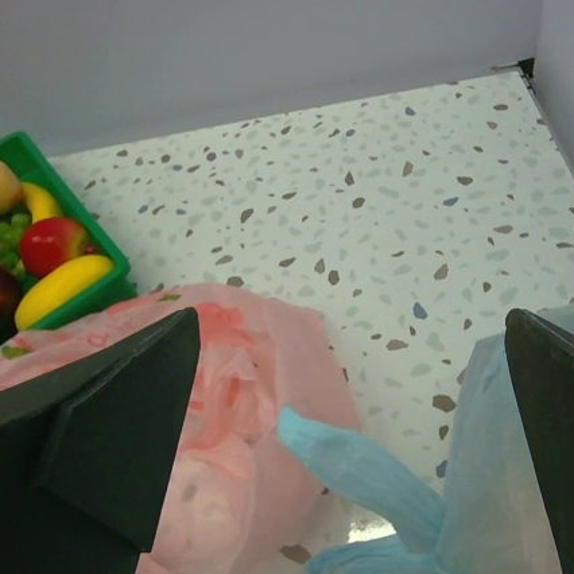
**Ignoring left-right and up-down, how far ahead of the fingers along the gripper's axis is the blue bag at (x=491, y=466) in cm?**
1.4 centimeters.

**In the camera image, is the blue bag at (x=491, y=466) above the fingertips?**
No.

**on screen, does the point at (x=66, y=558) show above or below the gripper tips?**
Below.

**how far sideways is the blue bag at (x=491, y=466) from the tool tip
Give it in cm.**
Right: 7.4 centimeters.

